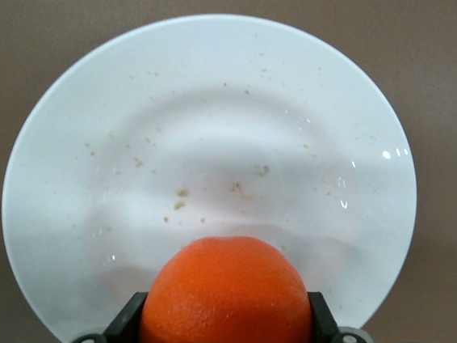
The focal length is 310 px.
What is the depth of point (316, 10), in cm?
17.6
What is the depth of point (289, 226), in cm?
20.1
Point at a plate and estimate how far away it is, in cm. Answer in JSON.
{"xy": [229, 133], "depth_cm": 18.0}
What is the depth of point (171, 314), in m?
0.117
